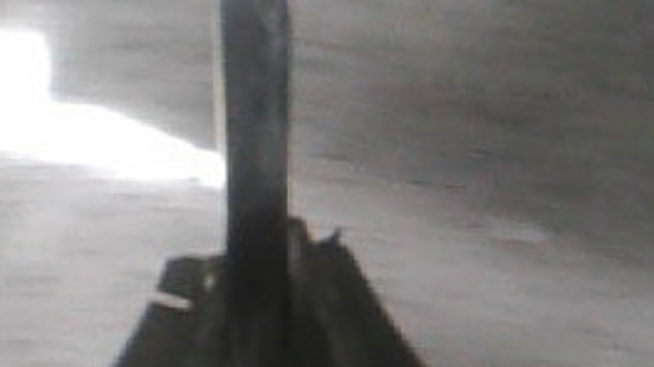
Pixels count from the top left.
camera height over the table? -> 193 mm.
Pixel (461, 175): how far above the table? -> 0 mm.
